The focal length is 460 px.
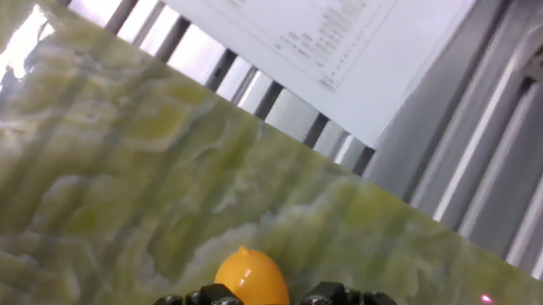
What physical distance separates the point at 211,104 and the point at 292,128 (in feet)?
0.192

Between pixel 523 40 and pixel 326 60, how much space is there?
0.150 meters

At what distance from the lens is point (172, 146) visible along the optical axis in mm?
320

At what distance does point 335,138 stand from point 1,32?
241 mm

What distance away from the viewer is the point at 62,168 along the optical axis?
1.033 ft

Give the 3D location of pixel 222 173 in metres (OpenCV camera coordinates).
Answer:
(-0.034, 0.015, 0.320)

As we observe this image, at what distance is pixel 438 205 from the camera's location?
326mm

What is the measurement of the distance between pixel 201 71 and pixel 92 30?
0.080 m

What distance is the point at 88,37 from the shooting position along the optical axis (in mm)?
329

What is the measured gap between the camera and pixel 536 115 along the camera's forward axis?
0.339 m

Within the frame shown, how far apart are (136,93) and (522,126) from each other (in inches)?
10.92

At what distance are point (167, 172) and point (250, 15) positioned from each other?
0.415 feet

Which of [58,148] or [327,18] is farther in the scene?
[327,18]

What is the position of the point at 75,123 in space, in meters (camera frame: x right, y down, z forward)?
(-0.132, -0.020, 0.320)

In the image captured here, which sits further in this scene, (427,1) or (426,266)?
(427,1)

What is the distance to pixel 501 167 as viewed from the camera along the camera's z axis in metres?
0.332

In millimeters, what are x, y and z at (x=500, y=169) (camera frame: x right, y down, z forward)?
(164, 12, 332)

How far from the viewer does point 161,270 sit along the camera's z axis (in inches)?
12.14

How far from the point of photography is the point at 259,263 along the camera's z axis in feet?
0.927

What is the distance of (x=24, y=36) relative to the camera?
0.327 meters
